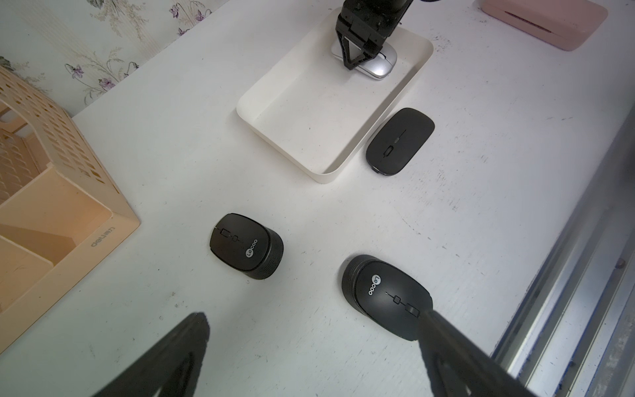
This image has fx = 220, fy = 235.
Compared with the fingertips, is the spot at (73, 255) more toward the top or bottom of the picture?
The spot at (73, 255) is nearer the top of the picture than the fingertips.
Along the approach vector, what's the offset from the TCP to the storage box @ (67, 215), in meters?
The forward offset of the storage box @ (67, 215) from the gripper's fingertips along the gripper's axis is 0.188 meters.
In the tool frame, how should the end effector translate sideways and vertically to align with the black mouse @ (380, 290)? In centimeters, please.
To center the black mouse @ (380, 290) on the tool axis, the gripper moves 7.0 centimeters to the right and 10.0 centimeters down.
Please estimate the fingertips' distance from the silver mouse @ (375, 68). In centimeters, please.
The Euclidean distance from the gripper fingertips to the silver mouse @ (375, 68) is 37.2 centimeters.
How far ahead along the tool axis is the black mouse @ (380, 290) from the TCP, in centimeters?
The black mouse @ (380, 290) lies ahead of the gripper tips, along the gripper axis, by 10.4 centimeters.
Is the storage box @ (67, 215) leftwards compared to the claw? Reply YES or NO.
YES
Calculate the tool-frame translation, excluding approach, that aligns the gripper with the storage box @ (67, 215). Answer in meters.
To line the gripper up with the storage box @ (67, 215) in its own frame, it should move 0.326 meters to the left and 0.066 meters down.
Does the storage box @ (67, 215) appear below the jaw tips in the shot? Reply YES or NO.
NO.
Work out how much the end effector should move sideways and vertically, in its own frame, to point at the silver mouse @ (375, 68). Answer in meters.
The sideways and vertical offset from the gripper's axis to the silver mouse @ (375, 68) is 0.100 meters to the right and 0.098 meters up.
